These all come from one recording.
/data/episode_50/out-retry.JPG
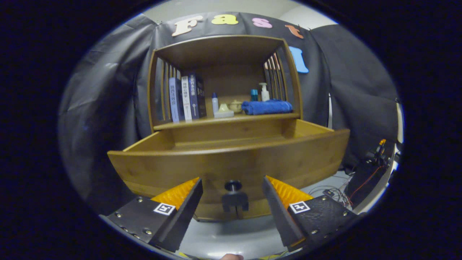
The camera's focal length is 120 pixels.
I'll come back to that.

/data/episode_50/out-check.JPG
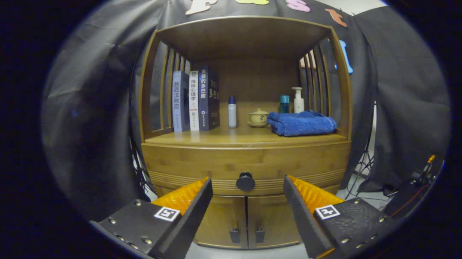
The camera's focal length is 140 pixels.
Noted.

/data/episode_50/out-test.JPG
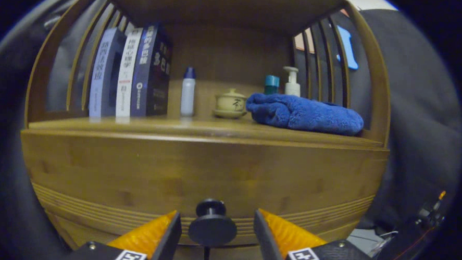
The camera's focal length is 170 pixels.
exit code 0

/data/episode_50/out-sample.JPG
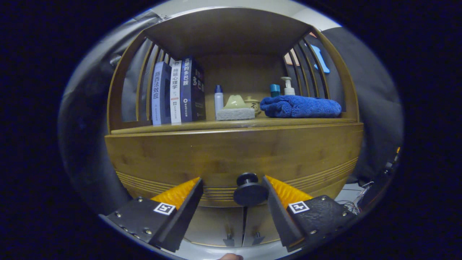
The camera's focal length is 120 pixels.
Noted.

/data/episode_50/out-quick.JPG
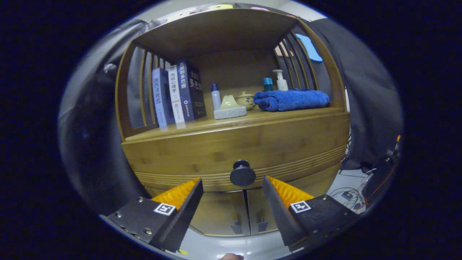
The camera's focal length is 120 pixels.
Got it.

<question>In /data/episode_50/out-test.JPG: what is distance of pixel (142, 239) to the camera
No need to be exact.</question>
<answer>0.08 m</answer>
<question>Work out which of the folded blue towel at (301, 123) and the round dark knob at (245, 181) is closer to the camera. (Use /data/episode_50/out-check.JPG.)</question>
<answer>the round dark knob</answer>
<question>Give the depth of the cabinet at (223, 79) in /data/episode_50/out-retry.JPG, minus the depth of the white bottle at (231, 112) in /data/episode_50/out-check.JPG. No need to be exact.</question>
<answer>0.11 m</answer>
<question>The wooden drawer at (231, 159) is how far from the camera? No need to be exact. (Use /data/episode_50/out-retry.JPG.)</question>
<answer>0.14 m</answer>
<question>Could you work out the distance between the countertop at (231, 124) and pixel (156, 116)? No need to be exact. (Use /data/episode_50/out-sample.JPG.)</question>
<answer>0.28 m</answer>
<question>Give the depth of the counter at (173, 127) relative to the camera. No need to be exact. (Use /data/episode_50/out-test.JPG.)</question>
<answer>0.15 m</answer>
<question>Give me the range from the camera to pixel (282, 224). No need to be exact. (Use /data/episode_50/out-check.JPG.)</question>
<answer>0.31 m</answer>
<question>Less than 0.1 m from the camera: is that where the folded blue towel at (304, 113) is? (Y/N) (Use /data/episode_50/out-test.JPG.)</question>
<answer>N</answer>
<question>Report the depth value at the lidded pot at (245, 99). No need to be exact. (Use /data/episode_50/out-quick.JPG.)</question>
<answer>0.40 m</answer>
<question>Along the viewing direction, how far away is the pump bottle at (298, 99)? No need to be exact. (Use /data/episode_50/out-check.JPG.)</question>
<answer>0.52 m</answer>
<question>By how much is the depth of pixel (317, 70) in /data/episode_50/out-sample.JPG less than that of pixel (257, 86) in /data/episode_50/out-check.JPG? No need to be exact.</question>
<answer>0.35 m</answer>
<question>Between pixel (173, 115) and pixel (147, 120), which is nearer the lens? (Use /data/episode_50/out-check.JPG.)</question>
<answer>pixel (147, 120)</answer>
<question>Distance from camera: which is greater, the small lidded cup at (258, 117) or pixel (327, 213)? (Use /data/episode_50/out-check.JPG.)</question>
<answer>the small lidded cup at (258, 117)</answer>
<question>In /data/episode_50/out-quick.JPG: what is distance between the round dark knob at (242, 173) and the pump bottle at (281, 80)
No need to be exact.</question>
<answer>0.46 m</answer>
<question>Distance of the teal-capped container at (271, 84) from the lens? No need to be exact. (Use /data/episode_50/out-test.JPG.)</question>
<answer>0.43 m</answer>
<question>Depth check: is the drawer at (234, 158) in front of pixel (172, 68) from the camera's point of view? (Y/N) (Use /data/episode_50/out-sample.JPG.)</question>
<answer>Y</answer>
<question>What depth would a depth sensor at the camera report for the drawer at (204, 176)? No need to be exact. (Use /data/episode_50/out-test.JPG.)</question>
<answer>0.13 m</answer>
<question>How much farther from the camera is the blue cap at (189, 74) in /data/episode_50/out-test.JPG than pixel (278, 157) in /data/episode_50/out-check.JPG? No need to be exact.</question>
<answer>0.11 m</answer>
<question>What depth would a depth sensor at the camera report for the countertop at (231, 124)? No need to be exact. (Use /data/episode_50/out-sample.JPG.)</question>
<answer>0.14 m</answer>
